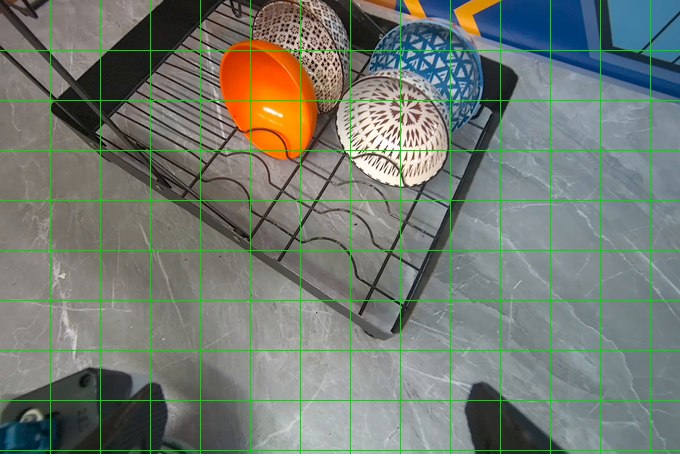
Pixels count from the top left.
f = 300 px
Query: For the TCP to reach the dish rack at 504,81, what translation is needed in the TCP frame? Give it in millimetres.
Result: Right by 196mm, up by 76mm, forward by 278mm.
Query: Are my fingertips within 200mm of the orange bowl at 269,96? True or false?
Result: False.
